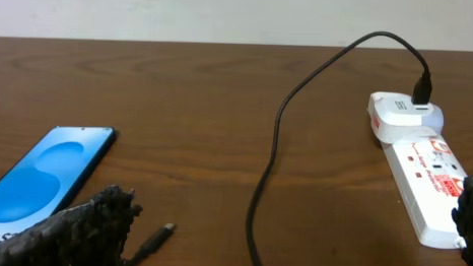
What's the along-axis gap between the gripper tips and the phone?
1) 76.9 cm
2) 167.1 cm
3) 35.4 cm
4) 16.3 cm

4)

how far left-right is the phone relative to the hand
1) 23.1 cm to the left
2) 23.1 cm to the right

1)

